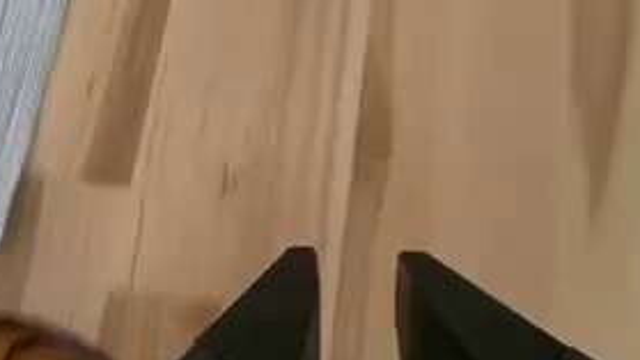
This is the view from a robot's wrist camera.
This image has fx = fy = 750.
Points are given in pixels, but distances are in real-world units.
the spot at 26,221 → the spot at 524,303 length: 207 millimeters
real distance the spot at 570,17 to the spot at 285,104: 148 millimeters
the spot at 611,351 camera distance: 319 millimeters
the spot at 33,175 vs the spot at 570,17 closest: the spot at 33,175
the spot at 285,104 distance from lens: 323 millimeters
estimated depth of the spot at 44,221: 293 millimeters
